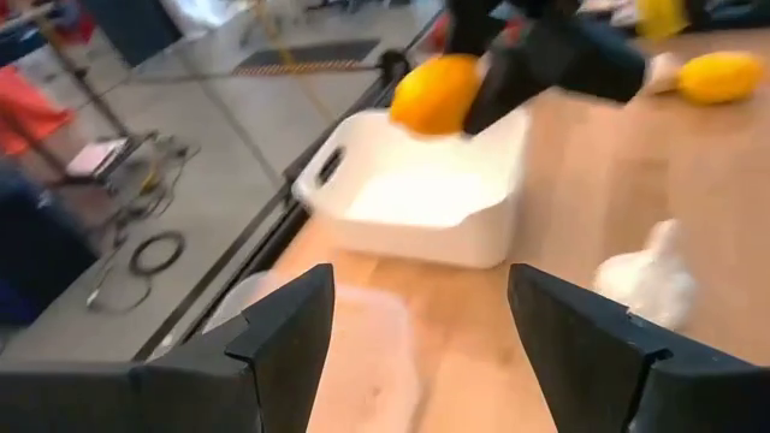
Question: Is the held lemon at (x=436, y=93) sitting left or right of the fingertips?
Answer: Right for the held lemon at (x=436, y=93).

Question: How far in front of the end effector tip, along its axis, is the white tray at (x=414, y=206), in mm?
Answer: Approx. 302 millimeters.

Question: how far up or down should you move the gripper, in its own frame, to line up on the held lemon at (x=436, y=93), in mm?
Answer: Looks like 46 millimeters up.

Question: Along the approach axis only, how far from the fingertips to the held lemon at (x=436, y=93), in mm?
Answer: 180 millimeters.

